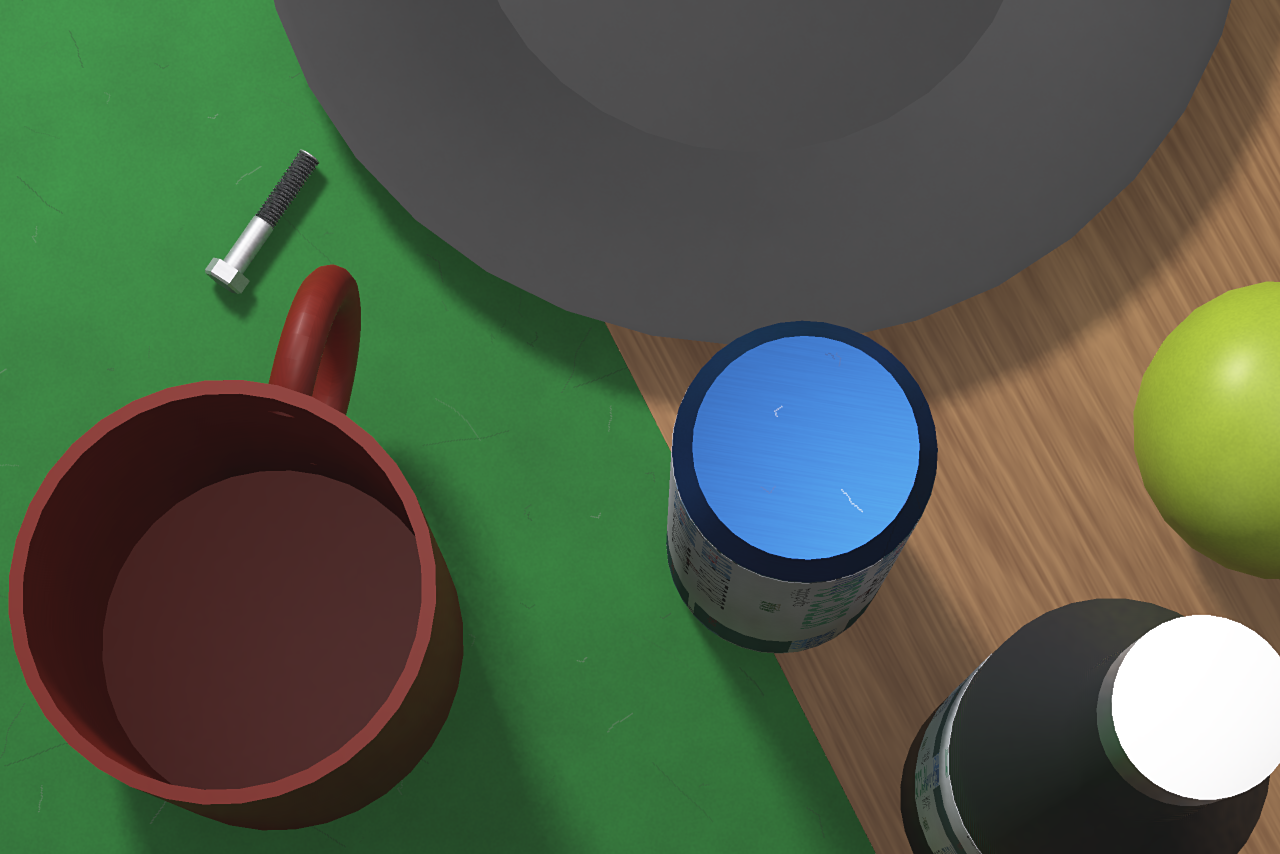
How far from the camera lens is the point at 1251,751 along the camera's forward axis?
0.489 metres

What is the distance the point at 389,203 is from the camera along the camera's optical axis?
0.746m

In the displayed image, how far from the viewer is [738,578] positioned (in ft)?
2.015

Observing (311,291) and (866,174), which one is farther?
(866,174)

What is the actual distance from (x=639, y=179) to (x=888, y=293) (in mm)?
68

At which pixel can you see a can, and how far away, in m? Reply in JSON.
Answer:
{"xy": [795, 483], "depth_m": 0.596}

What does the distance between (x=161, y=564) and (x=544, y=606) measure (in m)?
0.093

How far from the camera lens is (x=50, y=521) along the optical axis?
64.2cm

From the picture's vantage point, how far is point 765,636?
688 millimetres

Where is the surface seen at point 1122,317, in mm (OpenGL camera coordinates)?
(118, 27, -739)

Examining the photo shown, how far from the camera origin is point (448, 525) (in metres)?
0.731

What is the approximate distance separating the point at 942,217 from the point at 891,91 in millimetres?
37

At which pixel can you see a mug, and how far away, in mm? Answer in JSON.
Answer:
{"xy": [241, 591], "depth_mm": 724}

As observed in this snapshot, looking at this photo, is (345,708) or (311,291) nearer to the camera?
(311,291)

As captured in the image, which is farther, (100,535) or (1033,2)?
(1033,2)

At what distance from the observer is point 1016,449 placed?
28.87 inches

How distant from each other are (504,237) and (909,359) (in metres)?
0.103

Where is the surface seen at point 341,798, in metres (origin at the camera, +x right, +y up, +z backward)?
(-0.067, -0.083, -0.675)

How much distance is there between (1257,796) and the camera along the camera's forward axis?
0.572 metres
